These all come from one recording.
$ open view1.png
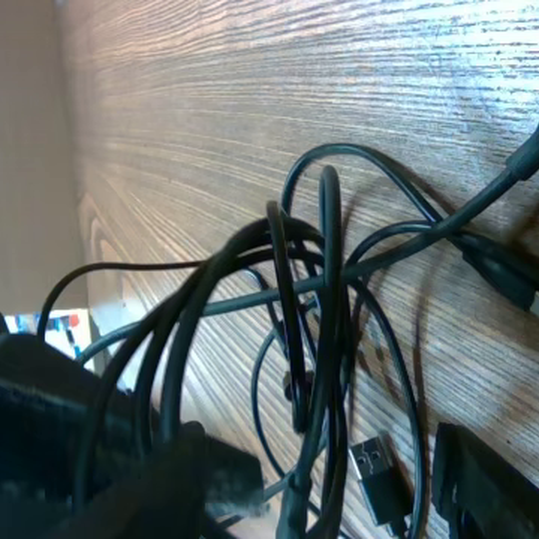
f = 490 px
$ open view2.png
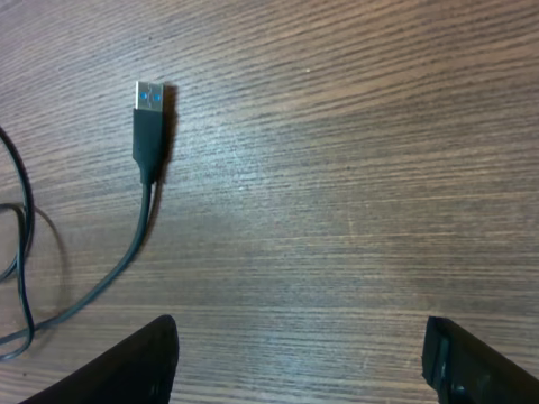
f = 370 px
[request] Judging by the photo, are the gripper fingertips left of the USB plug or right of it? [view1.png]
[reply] left
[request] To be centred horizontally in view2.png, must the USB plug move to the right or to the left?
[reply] right
